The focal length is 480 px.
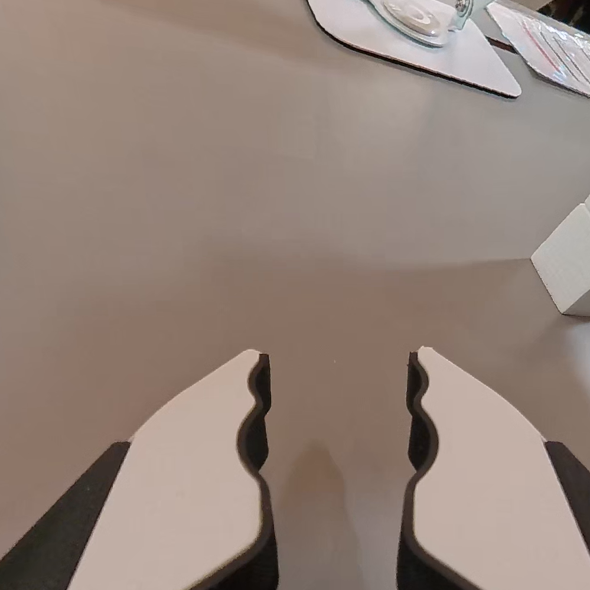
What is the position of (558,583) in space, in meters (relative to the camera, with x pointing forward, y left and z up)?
(0.056, -0.037, -0.040)

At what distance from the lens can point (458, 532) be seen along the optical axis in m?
0.07

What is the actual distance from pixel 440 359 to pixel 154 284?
13.5cm

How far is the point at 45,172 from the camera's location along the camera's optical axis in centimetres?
23.5

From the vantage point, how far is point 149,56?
32.3cm

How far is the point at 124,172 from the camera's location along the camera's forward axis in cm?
25.1

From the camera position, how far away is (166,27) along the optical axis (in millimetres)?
352

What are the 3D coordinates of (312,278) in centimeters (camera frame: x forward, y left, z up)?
(24.2, -1.1, 0.5)

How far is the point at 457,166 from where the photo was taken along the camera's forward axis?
0.37 m

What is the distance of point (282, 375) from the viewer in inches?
7.80

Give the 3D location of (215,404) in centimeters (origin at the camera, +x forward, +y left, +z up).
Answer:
(10.2, 1.6, -2.5)

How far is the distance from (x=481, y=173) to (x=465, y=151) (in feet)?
0.09

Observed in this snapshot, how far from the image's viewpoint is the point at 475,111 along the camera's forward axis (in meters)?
0.45

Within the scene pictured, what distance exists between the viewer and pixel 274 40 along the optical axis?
39.7cm
